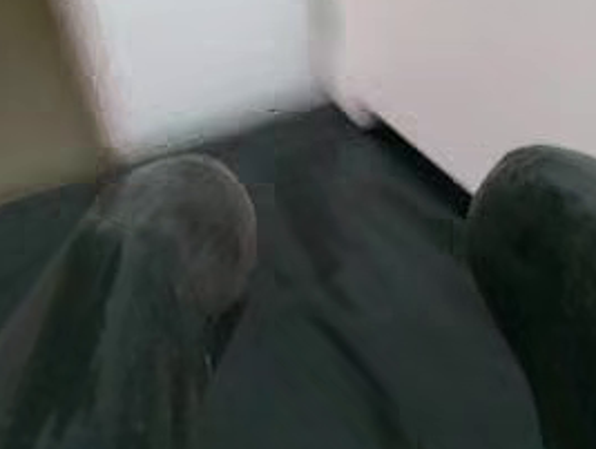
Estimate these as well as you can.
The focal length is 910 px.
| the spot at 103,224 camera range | 7.8 cm |
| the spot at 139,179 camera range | 8.5 cm |
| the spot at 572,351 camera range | 7.6 cm |
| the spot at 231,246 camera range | 8.9 cm |
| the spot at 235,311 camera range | 9.5 cm |
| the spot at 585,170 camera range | 8.4 cm |
